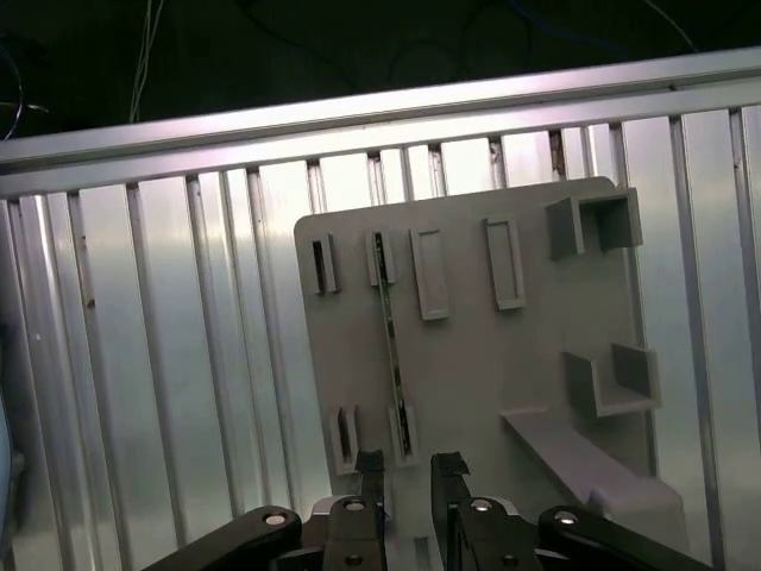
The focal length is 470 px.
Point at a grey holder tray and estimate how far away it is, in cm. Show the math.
Pixel: (508, 363)
Edge pixels: (320, 407), (655, 360)
Apparent span = √((655 − 320)² + (407 − 360)²) = 338 px
Real span ≈ 20.2 cm
Distance from the camera = focal length × real span ÷ apparent span = 470 × 20.2 ÷ 338 = 28.1 cm
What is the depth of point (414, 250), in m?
0.289
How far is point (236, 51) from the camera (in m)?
1.121
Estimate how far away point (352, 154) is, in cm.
30.6
